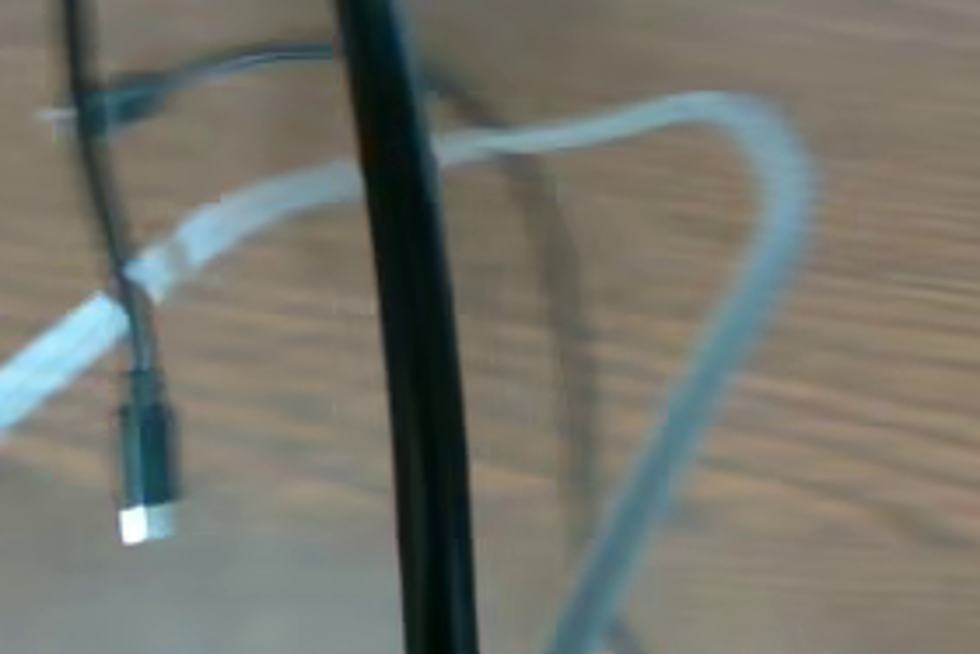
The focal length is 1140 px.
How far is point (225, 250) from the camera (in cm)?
37.4
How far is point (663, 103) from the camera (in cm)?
39.5
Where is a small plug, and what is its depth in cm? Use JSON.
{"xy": [145, 414], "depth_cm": 36.5}
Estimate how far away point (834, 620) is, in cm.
37.9
